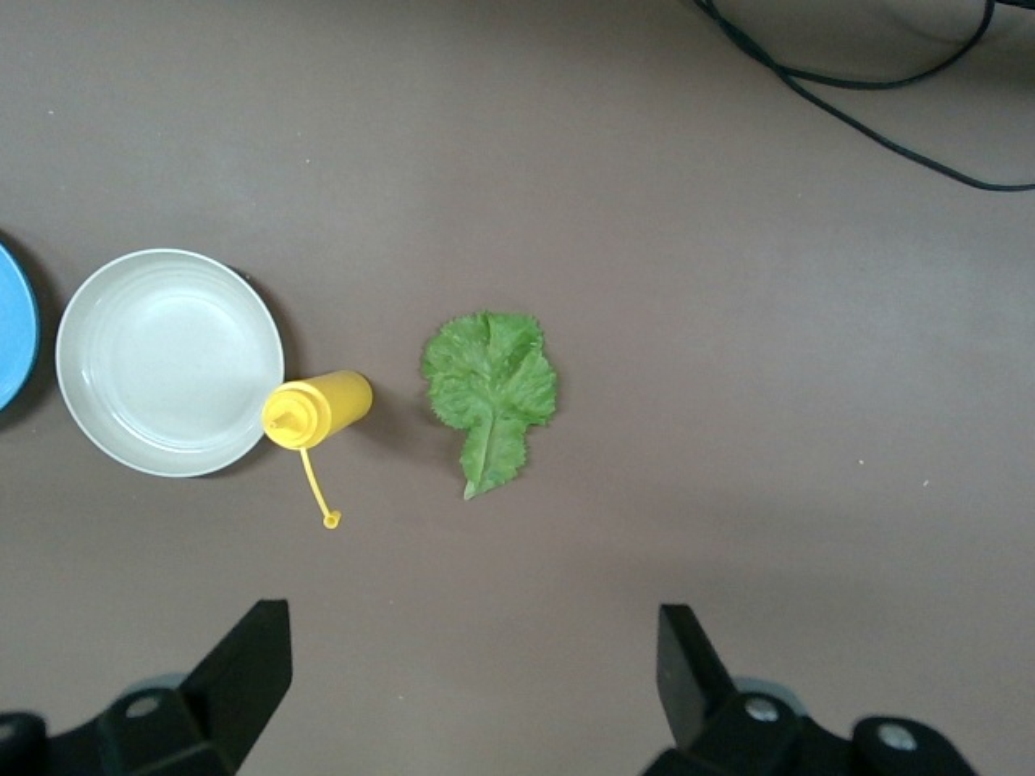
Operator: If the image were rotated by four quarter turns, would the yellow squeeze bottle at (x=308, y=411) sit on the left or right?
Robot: left
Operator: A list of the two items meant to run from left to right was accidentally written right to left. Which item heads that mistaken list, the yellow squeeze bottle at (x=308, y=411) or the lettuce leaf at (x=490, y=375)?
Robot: the lettuce leaf
